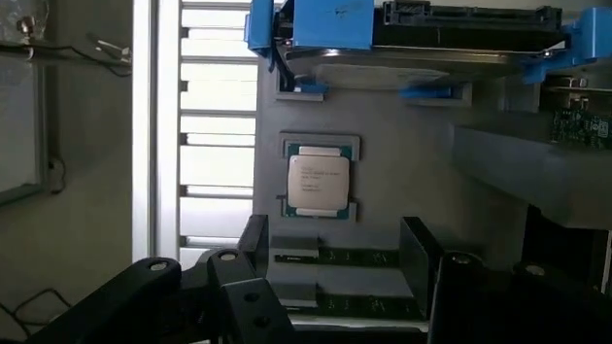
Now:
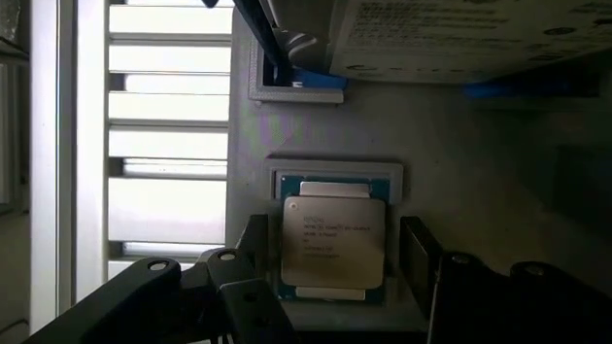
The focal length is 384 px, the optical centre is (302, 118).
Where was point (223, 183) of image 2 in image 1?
[252, 148]
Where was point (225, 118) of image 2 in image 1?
[254, 109]
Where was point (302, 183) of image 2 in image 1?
[300, 147]
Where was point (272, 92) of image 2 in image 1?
[283, 95]
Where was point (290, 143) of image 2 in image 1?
[293, 124]
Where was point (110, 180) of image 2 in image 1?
[181, 147]
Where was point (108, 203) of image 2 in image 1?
[180, 161]
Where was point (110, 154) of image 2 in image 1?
[181, 131]
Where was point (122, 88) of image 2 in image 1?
[189, 90]
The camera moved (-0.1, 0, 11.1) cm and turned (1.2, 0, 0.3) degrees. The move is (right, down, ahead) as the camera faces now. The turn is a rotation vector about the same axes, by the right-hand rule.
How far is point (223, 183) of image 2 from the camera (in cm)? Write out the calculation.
Same point in image 1: (252, 148)
Lens distortion: small
With the camera's turn undone = (252, 148) rotated by (-1.2, 0, -0.3) degrees = (252, 156)
Disparity in x = 252 - 223 = 29 px
Pixels from centre = 252 - 302 = -50 px
Depth = (focal length * move right - pixels from centre * move ahead) / disparity = (384 * (-0.1) - (-50) * 11.1) / 29 = (-38.4 - (-555)) / 29 = 516.6 / 29 = 17.8 cm
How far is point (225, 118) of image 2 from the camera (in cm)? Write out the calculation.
Same point in image 1: (254, 109)
Lens distortion: small
With the camera's turn undone = (254, 109) rotated by (-1.2, 0, -0.3) degrees = (254, 117)
Disparity in x = 254 - 225 = 29 px
Pixels from centre = 254 - 302 = -48 px
Depth = (focal length * move right - pixels from centre * move ahead) / disparity = (384 * (-0.1) - (-48) * 11.1) / 29 = (-38.4 - (-532.8)) / 29 = 494.4 / 29 = 17.0 cm
